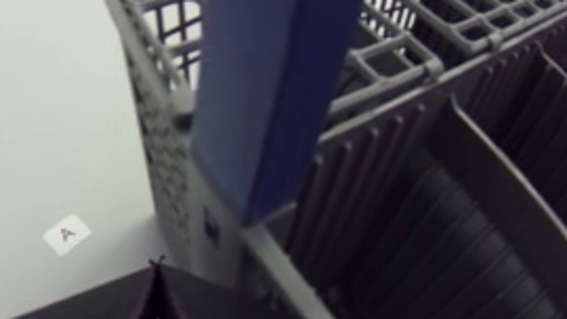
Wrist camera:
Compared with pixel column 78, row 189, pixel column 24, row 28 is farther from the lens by 67 mm.
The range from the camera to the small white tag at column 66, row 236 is 191 mm.
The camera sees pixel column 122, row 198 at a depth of 208 mm.
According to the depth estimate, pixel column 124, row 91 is 248 mm from the camera.
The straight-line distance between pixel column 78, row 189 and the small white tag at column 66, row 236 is 25 mm.
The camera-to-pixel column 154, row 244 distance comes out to 197 mm.
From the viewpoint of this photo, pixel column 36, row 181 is 206 mm away.
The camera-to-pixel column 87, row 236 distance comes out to 194 mm.
